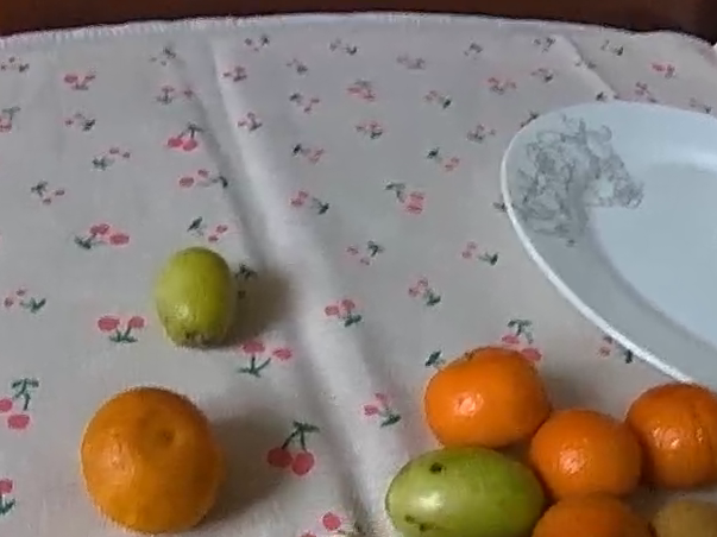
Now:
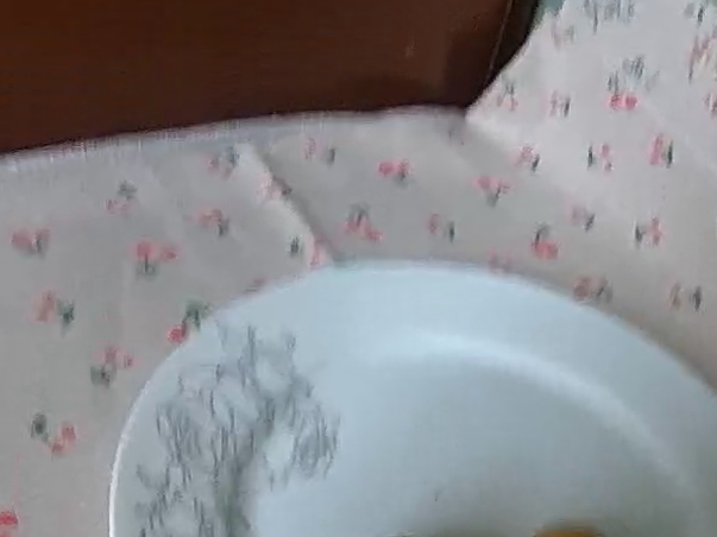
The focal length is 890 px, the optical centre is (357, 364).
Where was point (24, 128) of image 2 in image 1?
out of view
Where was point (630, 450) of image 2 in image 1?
out of view
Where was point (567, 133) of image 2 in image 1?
out of view
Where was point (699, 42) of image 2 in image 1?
out of view
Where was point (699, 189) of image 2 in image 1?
out of view
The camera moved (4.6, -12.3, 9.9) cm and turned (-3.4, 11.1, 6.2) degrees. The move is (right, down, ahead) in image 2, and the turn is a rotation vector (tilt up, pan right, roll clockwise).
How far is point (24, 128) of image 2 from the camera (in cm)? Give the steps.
In image 1: out of view, so can't triangulate
Depth by eye: about 31.8 cm
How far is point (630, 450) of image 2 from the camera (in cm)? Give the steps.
In image 1: out of view, so can't triangulate
Depth by eye: about 28.4 cm
